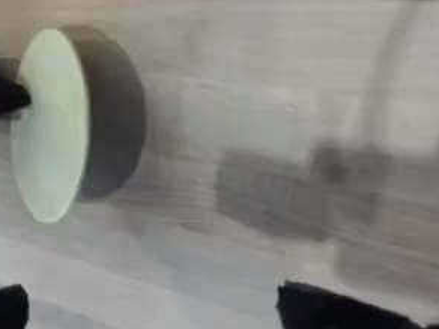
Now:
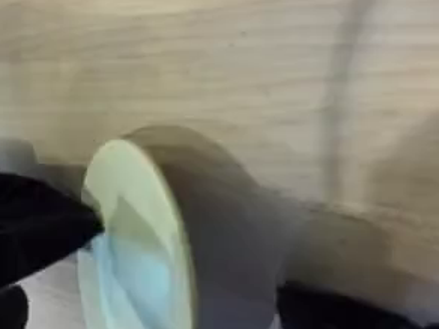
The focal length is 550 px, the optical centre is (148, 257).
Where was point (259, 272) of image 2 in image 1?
[131, 127]
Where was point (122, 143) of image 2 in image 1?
[52, 31]
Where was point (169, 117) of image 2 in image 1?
[80, 22]
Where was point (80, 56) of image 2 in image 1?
out of view
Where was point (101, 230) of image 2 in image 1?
[29, 103]
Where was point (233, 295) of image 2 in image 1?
[115, 145]
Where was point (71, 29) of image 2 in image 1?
out of view
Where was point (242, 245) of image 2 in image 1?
[122, 109]
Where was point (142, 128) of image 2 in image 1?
[62, 29]
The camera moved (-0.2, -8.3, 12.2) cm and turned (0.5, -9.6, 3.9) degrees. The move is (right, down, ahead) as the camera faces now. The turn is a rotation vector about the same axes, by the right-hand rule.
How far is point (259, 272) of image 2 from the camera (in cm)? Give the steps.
In image 1: (131, 127)
Lens distortion: small
Without the rotation = (131, 127) rotated by (-0.5, 9.6, -3.9) degrees = (215, 129)
Shift in y = 129 − 272 = -143 px
Pixels from centre = 129 − 257 = -128 px
Depth = (focal length × move down − pixels from centre × move ahead) / shift = (550 × (-8.3) − (-128) × 12.2) / (-143) = (-4565 − (-1561.6)) / (-143) = -3003.4 / (-143) = 21.0 cm
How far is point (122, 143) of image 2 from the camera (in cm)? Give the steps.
In image 1: (52, 31)
Lens distortion: small
Without the rotation = (52, 31) rotated by (-0.5, 9.6, -3.9) degrees = (131, 44)
Shift in y = 44 − 143 = -99 px
Pixels from centre = 44 − 257 = -213 px
Depth = (focal length × move down − pixels from centre × move ahead) / shift = (550 × (-8.3) − (-213) × 12.2) / (-99) = (-4565 − (-2598.6)) / (-99) = -1966.4 / (-99) = 19.9 cm
